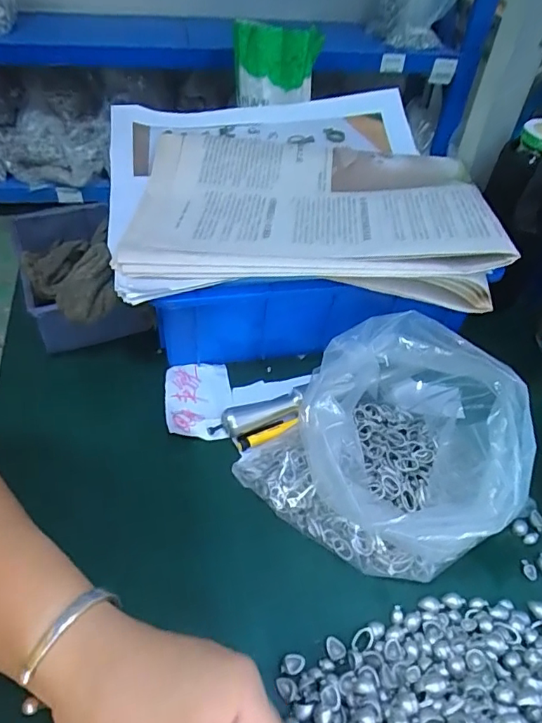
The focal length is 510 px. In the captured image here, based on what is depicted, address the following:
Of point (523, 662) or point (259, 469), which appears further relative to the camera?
point (259, 469)

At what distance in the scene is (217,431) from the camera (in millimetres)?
385

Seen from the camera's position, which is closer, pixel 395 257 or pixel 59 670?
pixel 59 670

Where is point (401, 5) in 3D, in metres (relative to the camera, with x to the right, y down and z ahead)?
(0.363, -0.994, 1.420)

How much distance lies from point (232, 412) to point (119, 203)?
20.6 centimetres

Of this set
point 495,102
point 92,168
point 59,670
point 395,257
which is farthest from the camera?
point 92,168

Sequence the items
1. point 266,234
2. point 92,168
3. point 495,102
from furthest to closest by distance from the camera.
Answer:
point 92,168, point 495,102, point 266,234

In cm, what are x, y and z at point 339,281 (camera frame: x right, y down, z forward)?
(5.0, -5.8, 37.0)

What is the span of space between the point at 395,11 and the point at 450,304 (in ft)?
4.730

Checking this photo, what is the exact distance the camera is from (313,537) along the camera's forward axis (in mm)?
334

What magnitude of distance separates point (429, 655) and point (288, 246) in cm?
27.1

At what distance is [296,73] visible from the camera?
1283 mm

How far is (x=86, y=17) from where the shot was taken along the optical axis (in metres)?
2.354

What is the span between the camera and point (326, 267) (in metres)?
0.358

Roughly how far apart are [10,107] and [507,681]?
258.2 cm

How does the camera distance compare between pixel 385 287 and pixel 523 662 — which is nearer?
pixel 523 662

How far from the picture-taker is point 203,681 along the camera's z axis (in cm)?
20.5

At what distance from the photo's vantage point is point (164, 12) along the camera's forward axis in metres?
2.218

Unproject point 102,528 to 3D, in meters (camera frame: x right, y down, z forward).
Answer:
(-0.110, 0.109, 0.332)

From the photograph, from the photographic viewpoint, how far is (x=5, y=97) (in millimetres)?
2110

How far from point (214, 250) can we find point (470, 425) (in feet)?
0.792

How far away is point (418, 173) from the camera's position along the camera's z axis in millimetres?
447

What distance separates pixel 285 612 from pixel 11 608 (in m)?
0.159
